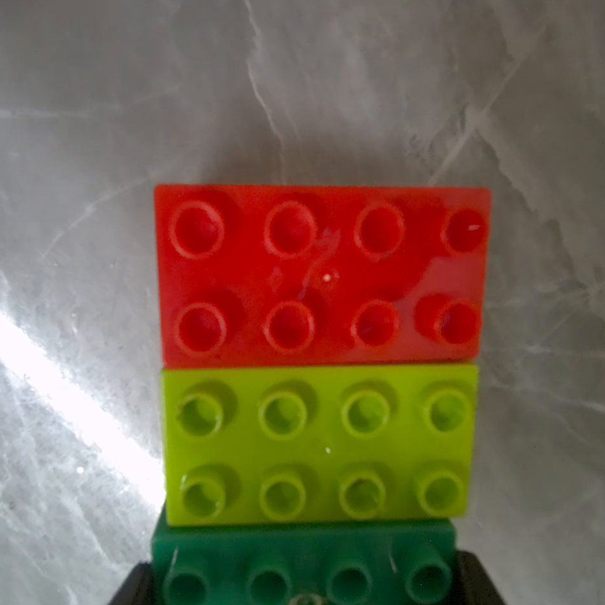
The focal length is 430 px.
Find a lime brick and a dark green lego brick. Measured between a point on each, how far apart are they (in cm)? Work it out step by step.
Lime brick: at (285, 443), depth ≈ 8.7 cm
Dark green lego brick: at (276, 598), depth ≈ 8.6 cm
Gap across the image ≈ 2.8 cm
Depth gap = 8.7 - 8.6 = 0.1 cm
Distance = √(gap across the image² + depth gap²) = √(2.8² + 0.1²) = 2.8 cm
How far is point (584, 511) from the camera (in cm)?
13.8
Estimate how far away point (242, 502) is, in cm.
8.8
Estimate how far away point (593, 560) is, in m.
0.141
